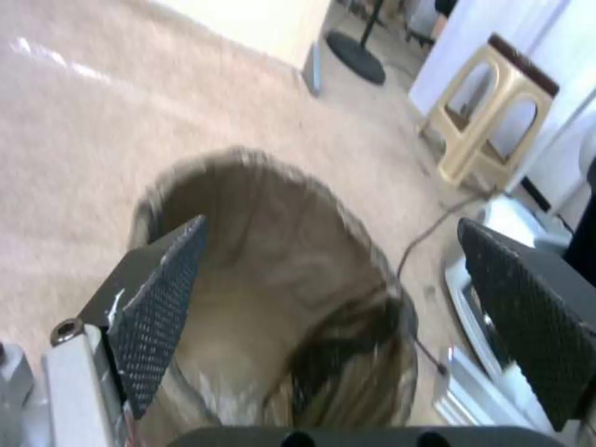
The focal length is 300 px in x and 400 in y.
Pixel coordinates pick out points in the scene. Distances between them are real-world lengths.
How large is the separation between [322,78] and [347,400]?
3.987ft

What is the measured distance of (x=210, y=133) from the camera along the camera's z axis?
76.6 centimetres

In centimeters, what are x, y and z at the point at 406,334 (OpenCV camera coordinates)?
(10.7, 8.0, 29.9)

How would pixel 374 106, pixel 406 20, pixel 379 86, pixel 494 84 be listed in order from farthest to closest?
pixel 406 20, pixel 379 86, pixel 374 106, pixel 494 84

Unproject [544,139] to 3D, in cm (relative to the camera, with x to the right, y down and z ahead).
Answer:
(120.8, -31.8, 147.6)

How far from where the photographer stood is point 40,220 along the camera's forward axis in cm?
45.0

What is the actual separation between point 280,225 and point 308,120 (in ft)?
2.49

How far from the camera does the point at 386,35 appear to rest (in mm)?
2855

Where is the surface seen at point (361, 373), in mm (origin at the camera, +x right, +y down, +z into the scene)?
(70, 121, 334)

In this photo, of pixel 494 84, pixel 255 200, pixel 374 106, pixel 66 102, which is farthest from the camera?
pixel 374 106

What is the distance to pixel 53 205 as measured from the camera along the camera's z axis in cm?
47.3

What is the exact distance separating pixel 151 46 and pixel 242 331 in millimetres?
736

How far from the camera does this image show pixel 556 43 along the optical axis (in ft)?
4.66

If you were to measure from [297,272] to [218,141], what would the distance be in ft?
1.56

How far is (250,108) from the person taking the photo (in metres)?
0.93

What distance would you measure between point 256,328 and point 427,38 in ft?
12.66

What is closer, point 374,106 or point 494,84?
point 494,84

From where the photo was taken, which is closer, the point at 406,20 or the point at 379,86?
the point at 379,86

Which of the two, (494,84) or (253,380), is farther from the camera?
(494,84)

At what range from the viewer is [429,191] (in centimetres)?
121.9

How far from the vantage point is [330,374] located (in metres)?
0.37

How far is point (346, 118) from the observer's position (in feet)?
4.08

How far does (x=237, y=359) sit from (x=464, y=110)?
162.0 centimetres
